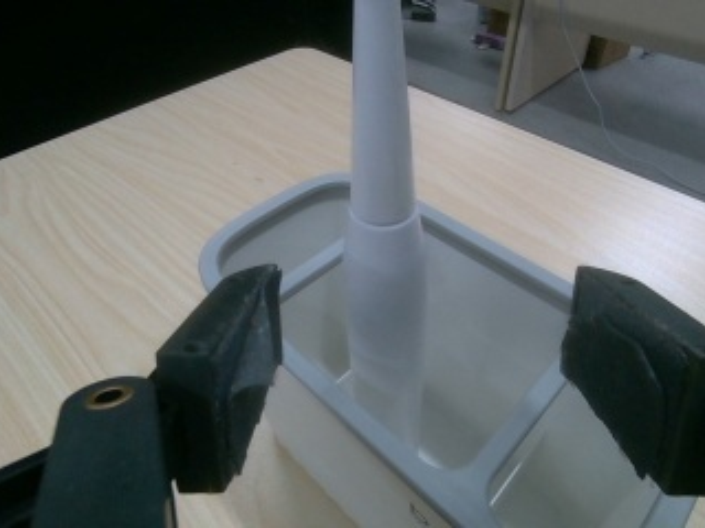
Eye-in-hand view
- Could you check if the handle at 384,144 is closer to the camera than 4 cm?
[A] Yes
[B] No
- [B] No
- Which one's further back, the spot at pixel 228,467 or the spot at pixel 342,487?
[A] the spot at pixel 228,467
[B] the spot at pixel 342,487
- [B] the spot at pixel 342,487
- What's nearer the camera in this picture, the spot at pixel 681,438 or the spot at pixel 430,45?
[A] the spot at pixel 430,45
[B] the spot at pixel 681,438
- [B] the spot at pixel 681,438
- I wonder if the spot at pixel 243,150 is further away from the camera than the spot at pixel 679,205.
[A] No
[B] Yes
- [B] Yes
